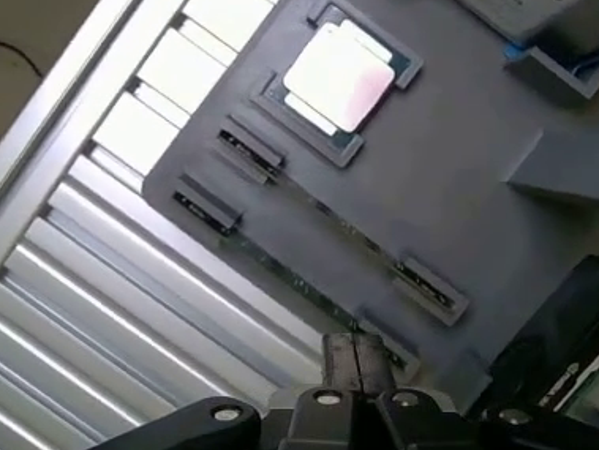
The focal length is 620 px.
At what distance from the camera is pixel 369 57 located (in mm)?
286

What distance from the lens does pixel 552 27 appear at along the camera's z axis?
25.3cm

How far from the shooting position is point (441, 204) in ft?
1.008

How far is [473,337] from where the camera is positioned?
0.315 metres

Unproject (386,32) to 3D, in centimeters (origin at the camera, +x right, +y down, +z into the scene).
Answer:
(4.1, -9.1, 28.7)

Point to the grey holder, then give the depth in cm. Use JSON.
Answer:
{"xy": [476, 153], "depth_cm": 30.4}

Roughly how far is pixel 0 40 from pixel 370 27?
1.131 metres

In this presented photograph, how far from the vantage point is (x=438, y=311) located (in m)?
0.292

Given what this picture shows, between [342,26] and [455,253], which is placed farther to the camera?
[455,253]

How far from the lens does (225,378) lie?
330 mm

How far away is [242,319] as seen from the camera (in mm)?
326

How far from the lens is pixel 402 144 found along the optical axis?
30.4cm

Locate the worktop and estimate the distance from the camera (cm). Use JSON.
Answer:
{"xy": [97, 280], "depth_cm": 32.7}

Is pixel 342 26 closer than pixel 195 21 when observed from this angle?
Yes

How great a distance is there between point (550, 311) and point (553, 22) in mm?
124

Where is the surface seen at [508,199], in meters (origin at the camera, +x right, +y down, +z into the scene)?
(0.103, -0.013, 0.307)

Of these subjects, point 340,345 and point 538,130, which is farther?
point 538,130

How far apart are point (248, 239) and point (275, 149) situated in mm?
47

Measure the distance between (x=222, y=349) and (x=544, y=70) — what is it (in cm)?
20.7
